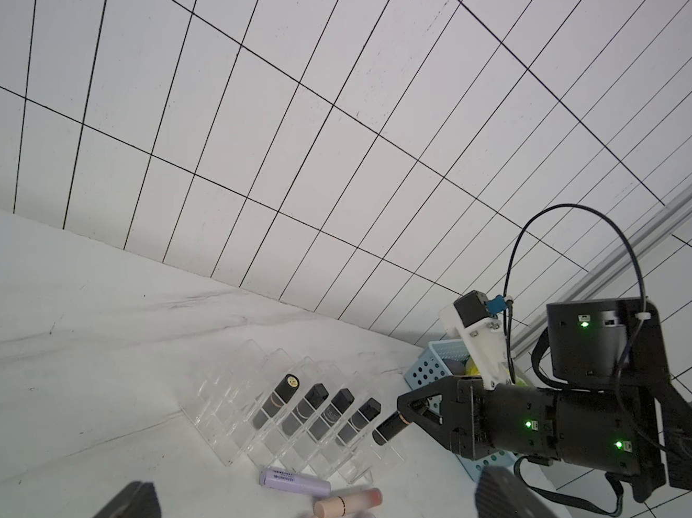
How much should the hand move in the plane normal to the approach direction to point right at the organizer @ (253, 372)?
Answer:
It's 5.7 cm to the left and 21.0 cm down in the gripper's frame.
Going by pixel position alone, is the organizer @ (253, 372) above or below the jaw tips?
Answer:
In the photo, the organizer @ (253, 372) is above the jaw tips.
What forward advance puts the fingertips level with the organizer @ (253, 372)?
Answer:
Close to 30.8 cm.
